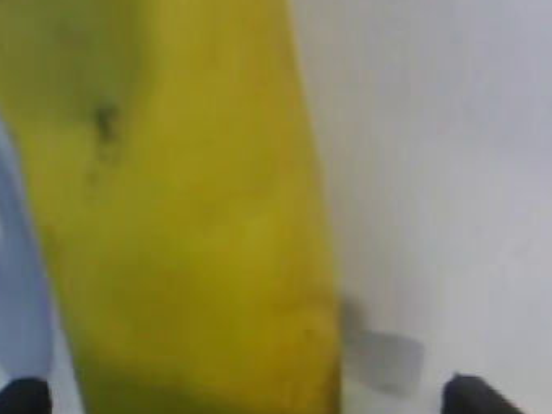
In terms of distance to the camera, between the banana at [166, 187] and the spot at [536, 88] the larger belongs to the spot at [536, 88].
